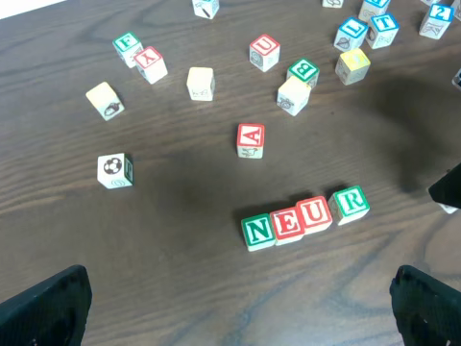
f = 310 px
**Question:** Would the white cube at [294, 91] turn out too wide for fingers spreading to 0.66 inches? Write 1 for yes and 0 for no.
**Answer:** 1

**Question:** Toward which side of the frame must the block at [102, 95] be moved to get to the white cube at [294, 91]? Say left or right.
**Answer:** Right.

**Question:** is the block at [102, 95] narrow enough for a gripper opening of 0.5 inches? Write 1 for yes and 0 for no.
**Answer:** 0

